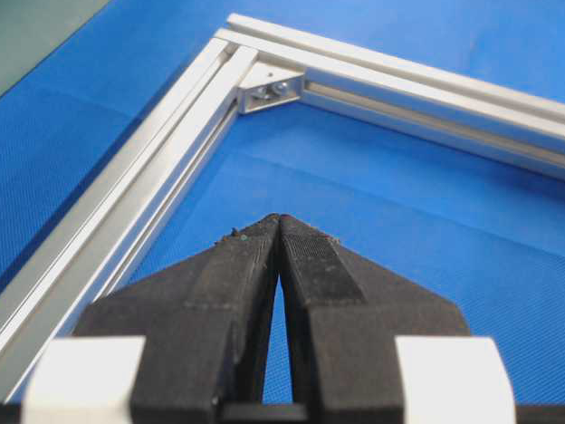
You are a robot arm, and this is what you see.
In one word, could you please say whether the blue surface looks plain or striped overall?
Plain
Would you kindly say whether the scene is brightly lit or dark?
The scene is brightly lit.
is point (125,359) more distant from the lens than point (106,78)
no
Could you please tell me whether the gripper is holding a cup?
No, the gripper is not holding a cup.
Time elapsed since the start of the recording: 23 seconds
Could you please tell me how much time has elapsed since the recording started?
23 seconds have elapsed since the recording started.
Which is nearest the camera out of point (559,128) and point (21,280)?
point (21,280)
